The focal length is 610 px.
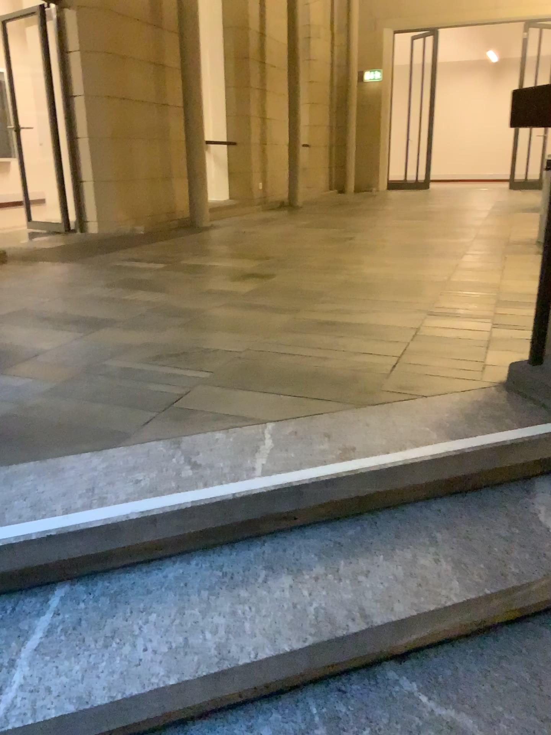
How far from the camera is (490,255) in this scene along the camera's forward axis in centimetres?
448

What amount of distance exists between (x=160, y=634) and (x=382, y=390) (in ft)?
3.57

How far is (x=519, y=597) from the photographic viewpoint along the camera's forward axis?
1.36 metres

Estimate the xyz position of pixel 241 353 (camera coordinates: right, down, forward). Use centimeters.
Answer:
(-13, -2, 241)

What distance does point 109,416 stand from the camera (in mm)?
1861

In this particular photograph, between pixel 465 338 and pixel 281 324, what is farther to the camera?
pixel 281 324

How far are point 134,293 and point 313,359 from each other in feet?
5.02

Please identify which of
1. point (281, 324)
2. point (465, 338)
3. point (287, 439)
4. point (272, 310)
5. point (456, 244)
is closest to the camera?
point (287, 439)

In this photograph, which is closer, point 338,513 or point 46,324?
point 338,513

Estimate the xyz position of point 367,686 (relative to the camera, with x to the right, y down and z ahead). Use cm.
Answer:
(19, 68, 128)

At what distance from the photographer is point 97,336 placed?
106 inches

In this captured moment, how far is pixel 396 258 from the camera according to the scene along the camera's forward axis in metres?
4.50

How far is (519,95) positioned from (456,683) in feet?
5.45

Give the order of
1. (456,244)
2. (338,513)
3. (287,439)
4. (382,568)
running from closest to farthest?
(382,568)
(338,513)
(287,439)
(456,244)

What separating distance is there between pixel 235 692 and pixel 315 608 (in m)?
0.22

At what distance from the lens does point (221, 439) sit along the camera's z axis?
67.0 inches

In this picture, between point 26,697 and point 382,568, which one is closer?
point 26,697

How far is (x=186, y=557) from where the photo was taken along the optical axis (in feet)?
4.70

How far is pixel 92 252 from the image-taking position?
16.3 ft

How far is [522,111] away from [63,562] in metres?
1.78

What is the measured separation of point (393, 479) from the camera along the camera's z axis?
1563 mm

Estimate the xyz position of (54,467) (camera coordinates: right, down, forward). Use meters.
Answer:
(-0.56, 0.28, 1.56)

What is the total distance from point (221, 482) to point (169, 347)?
3.70ft
